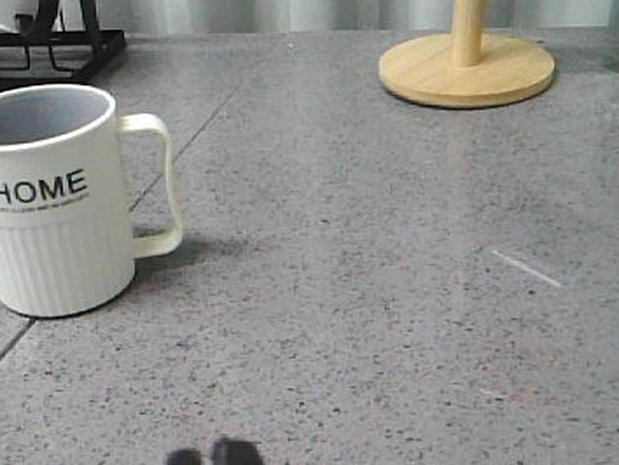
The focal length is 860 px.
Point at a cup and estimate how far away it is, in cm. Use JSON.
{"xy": [34, 149], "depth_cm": 38.2}
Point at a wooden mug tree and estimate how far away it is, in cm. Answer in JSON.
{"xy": [465, 69], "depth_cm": 63.6}
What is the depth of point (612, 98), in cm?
59.4
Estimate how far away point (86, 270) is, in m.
0.424
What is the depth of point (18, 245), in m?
0.411
